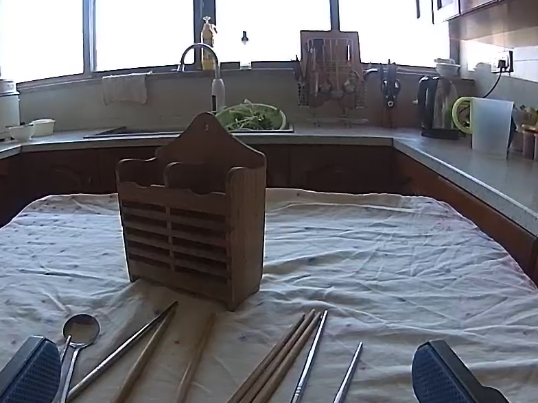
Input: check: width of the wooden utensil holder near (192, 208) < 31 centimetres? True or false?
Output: True.
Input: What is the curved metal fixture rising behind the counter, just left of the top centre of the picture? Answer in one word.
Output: Faucet
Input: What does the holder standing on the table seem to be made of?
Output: Brown wood
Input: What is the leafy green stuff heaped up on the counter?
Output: Leafy vegetables
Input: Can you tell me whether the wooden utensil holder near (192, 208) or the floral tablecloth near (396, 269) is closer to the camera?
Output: The wooden utensil holder.
